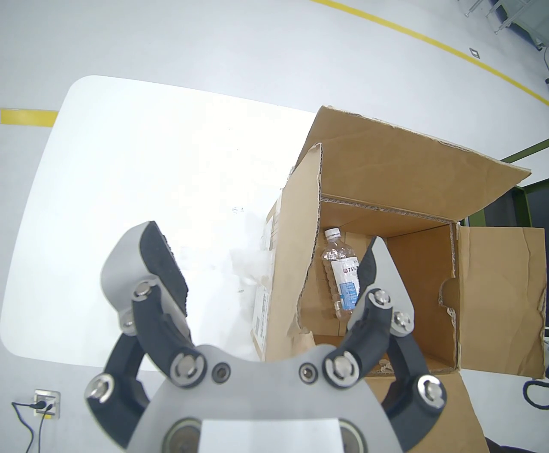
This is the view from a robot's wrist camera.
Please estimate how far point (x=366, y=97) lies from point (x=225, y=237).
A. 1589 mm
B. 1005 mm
A. 1589 mm

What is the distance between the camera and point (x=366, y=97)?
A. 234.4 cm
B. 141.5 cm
B. 141.5 cm

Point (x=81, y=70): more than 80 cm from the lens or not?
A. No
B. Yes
B. Yes

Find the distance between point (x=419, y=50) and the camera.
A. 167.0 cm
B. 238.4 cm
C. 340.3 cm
A. 167.0 cm

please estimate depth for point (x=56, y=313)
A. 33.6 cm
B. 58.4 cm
A. 33.6 cm

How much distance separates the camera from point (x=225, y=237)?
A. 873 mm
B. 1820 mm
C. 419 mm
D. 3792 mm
C. 419 mm

